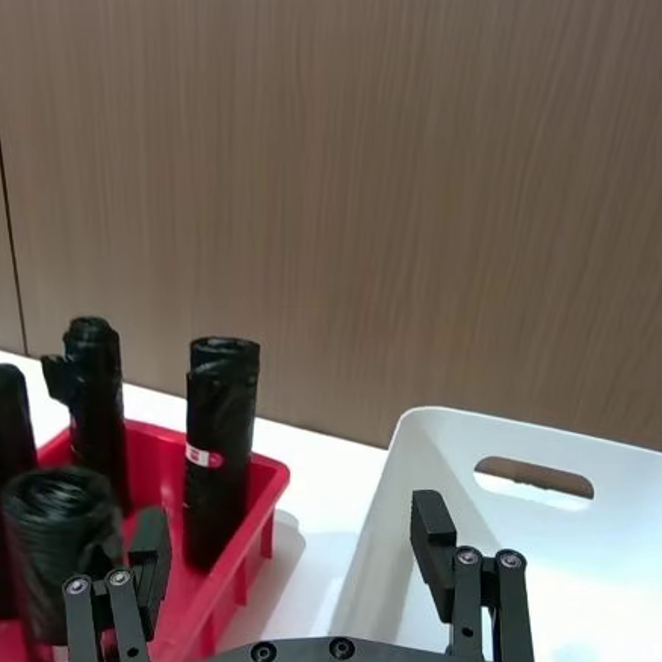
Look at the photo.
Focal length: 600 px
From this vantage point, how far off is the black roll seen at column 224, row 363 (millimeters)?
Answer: Approx. 372 mm.
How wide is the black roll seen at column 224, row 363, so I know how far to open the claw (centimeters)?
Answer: Approx. 4.2 cm.
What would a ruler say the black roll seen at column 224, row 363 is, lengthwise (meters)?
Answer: Approx. 0.161 m.
